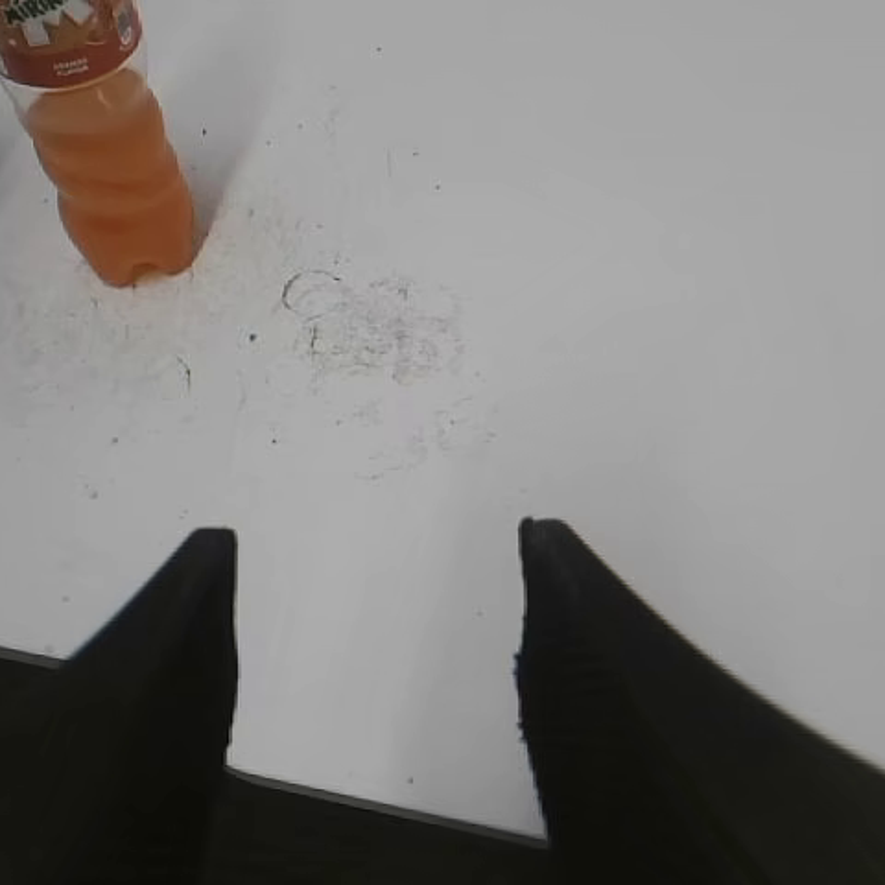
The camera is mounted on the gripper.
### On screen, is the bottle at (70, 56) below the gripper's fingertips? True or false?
False.

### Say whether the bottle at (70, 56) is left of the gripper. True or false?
True.

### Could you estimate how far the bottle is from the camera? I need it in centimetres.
Somewhere near 31.5 cm.

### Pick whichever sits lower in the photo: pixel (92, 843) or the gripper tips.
In the photo, pixel (92, 843) appears lower than the gripper tips.

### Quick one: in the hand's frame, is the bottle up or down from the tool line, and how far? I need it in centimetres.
A correction of 5.4 cm up.

